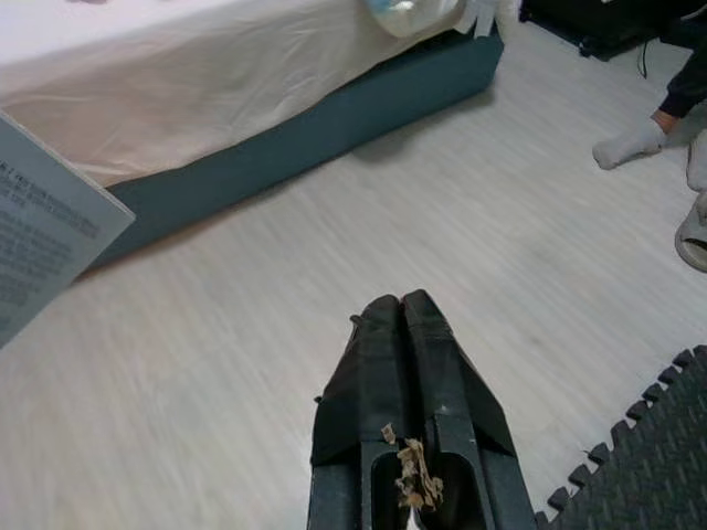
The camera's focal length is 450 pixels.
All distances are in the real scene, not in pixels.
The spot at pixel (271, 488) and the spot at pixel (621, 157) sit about 1.17 m from each other.
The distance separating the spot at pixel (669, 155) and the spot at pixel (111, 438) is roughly 1.54 m.
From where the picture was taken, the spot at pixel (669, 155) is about 1.27 m away.
